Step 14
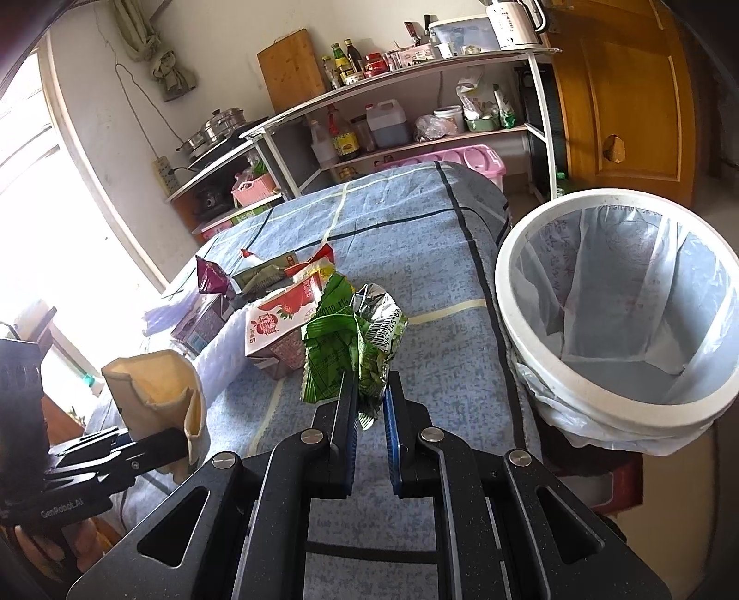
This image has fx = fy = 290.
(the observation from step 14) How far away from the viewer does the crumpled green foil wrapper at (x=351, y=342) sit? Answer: 12.8 cm
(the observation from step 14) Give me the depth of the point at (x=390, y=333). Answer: 11.8 cm
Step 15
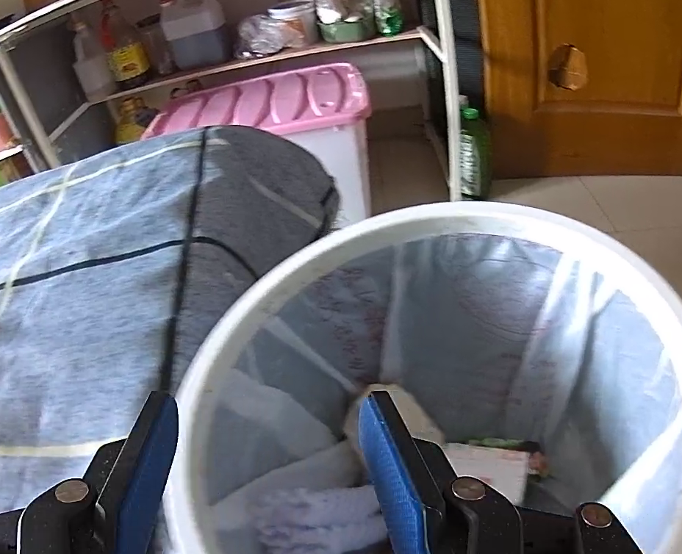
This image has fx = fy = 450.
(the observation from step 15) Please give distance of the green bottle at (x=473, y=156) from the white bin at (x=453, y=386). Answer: 86.9 cm
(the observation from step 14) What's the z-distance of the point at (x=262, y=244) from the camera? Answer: 42.6 cm
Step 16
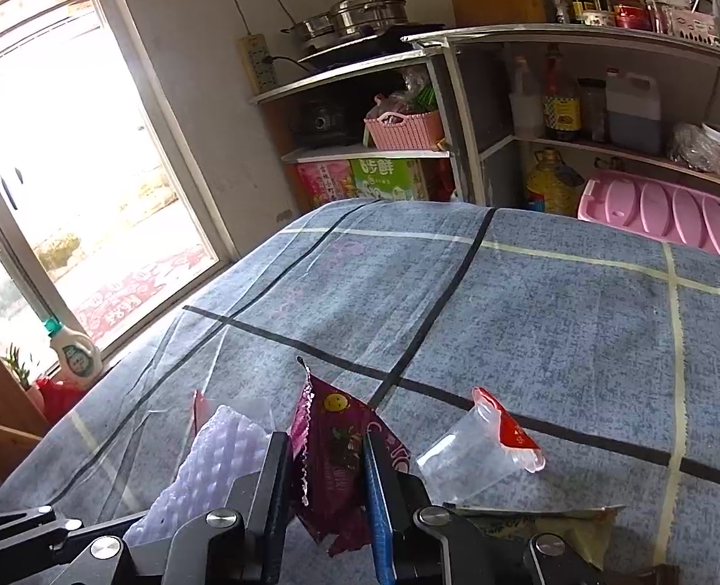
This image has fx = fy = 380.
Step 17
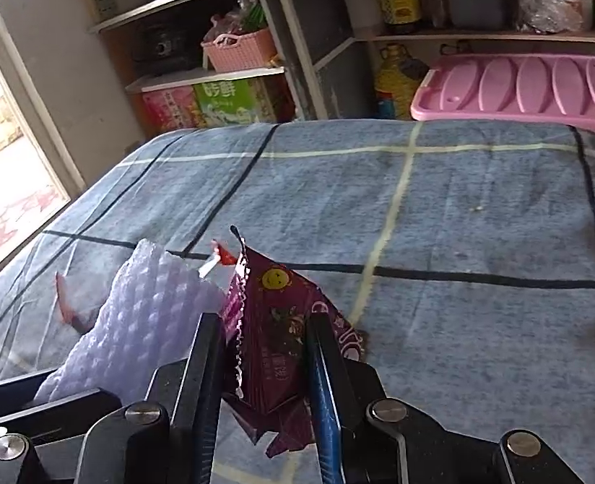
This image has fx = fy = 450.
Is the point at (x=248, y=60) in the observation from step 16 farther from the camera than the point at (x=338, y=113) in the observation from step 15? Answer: Yep
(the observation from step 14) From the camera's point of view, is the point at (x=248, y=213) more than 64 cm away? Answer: Yep
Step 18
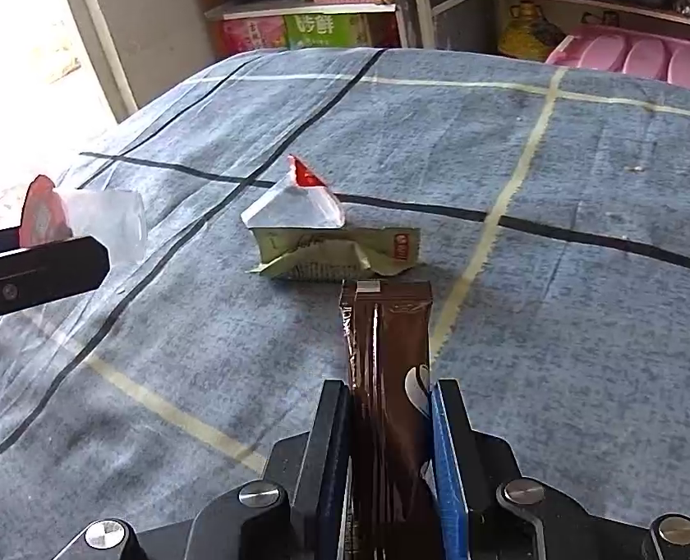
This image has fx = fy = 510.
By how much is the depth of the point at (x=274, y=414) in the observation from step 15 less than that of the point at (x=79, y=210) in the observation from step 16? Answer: 81.2 cm
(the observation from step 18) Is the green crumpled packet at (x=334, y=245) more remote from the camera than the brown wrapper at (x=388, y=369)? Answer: Yep
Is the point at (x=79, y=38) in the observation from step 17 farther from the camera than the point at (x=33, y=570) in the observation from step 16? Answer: Yep
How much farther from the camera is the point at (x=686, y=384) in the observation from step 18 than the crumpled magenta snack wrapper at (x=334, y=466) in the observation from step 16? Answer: 5.3 cm
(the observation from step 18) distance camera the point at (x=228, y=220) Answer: 30.1 cm
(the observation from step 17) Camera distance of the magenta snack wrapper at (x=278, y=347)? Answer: 10.8 cm
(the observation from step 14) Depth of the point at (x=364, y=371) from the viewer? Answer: 11.4 cm
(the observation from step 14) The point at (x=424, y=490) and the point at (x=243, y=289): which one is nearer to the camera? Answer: The point at (x=424, y=490)
